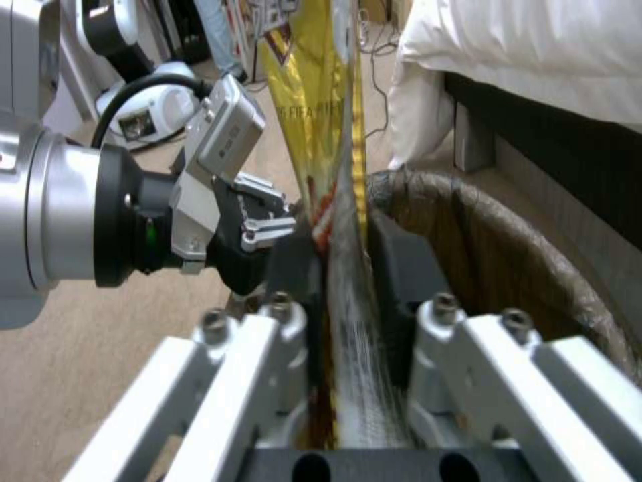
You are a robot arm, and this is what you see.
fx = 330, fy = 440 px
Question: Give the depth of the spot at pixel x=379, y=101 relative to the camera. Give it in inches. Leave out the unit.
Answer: 56.4

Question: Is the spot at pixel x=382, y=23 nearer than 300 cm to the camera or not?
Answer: yes

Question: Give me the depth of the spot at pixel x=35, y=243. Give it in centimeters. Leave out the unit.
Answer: 17.3

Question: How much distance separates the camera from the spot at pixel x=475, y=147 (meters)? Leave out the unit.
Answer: 0.917

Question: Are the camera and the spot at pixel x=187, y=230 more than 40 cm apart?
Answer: no

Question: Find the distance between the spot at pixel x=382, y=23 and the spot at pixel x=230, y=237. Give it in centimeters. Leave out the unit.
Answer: 236.2

